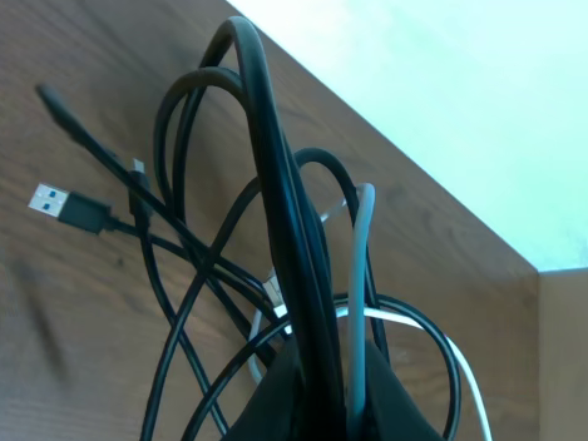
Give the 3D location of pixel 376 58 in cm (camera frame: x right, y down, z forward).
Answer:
(10.2, -19.9, 49.3)

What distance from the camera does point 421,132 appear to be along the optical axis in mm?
593

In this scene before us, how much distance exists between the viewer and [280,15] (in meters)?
0.47

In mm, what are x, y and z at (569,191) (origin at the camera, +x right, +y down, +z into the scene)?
(450, -48, 623)

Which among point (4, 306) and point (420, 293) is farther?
point (420, 293)

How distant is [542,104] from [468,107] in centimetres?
9.0

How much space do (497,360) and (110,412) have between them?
2.132 ft

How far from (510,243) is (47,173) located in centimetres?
81.0

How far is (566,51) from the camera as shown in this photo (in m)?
0.42

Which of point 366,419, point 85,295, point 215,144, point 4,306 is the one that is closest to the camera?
point 366,419

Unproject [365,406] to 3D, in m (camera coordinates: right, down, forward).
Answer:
(0.013, 0.033, 0.070)

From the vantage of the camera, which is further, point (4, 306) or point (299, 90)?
point (299, 90)

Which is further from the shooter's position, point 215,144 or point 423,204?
point 423,204

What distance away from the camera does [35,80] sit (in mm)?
335

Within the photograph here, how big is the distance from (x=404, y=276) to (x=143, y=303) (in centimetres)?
36.8

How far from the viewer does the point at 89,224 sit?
0.34m

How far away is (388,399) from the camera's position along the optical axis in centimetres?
6.6

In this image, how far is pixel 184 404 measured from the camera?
361 mm

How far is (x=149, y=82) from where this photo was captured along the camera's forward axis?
39.3 cm

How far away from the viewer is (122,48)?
38.3cm

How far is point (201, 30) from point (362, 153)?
26.0 centimetres

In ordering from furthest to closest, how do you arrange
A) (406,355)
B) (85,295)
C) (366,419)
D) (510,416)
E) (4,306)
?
(510,416)
(406,355)
(85,295)
(4,306)
(366,419)

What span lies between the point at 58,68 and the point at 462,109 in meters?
0.46
